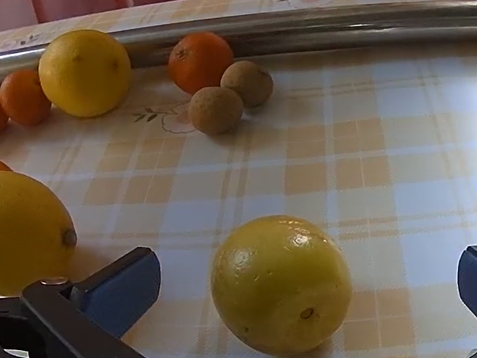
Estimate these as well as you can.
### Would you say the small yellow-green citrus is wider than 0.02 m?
Yep

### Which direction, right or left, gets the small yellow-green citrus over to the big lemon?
Left

